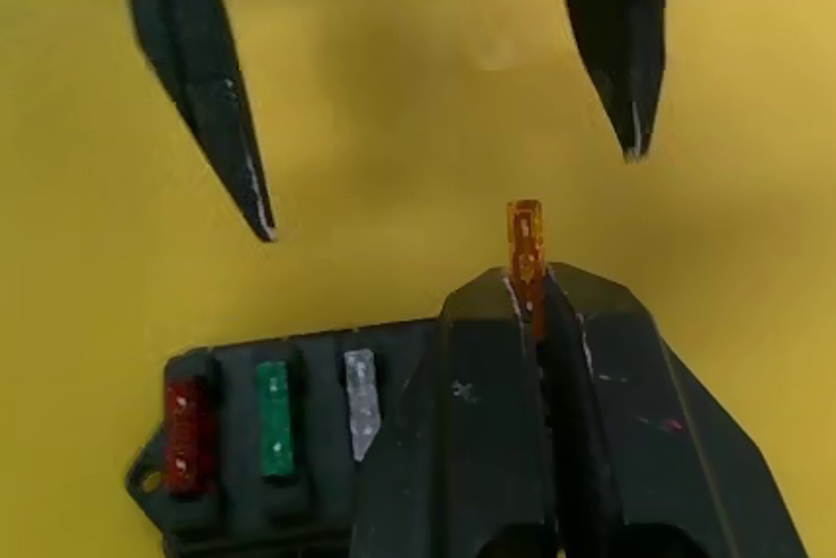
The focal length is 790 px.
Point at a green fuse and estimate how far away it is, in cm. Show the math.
Position in the image: (273, 372)
Endpoints: (272, 362), (278, 476)
Size in the image = sqrt((278 - 272)^2 + (476 - 362)^2) = 114 px
True size: about 2.0 cm
Depth = focal length * true size / size in the image = 790 * 2.0 / 114 = 13.9 cm
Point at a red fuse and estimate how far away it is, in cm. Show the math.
Position in the image: (190, 423)
Endpoints: (188, 378), (188, 494)
Size in the image = 494 - 378 = 116 px
True size: about 2.0 cm
Depth = focal length * true size / size in the image = 790 * 2.0 / 116 = 13.6 cm
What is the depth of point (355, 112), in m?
0.203
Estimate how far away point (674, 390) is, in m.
0.069
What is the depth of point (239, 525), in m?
0.139
